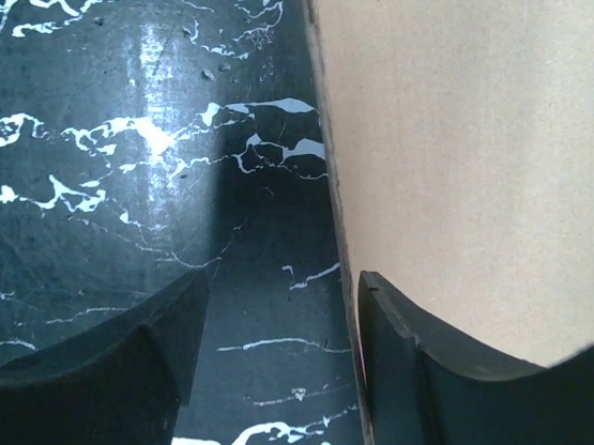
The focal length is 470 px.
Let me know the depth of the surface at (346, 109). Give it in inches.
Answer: 6.2 inches from the camera.
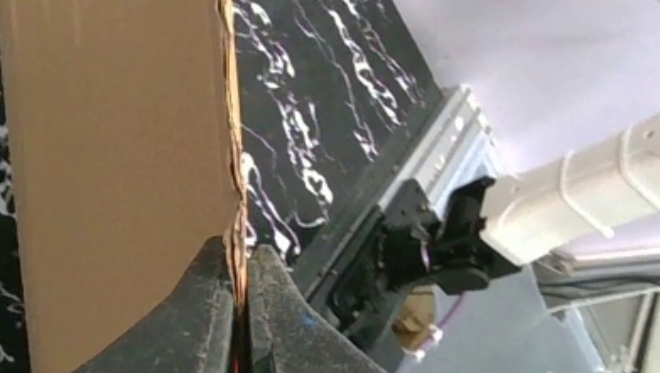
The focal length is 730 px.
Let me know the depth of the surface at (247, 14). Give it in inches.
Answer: 26.2 inches from the camera.
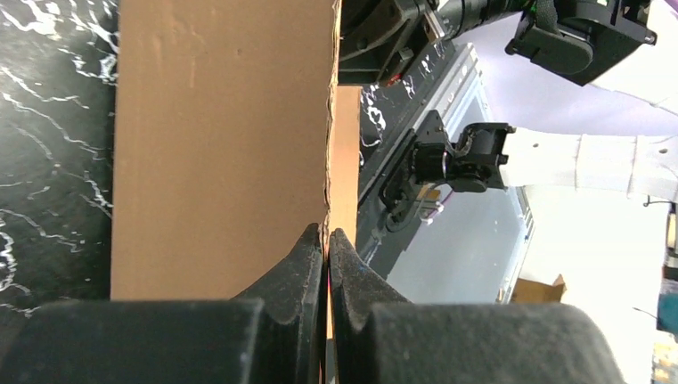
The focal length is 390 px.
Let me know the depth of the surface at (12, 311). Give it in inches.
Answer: 10.1 inches from the camera.
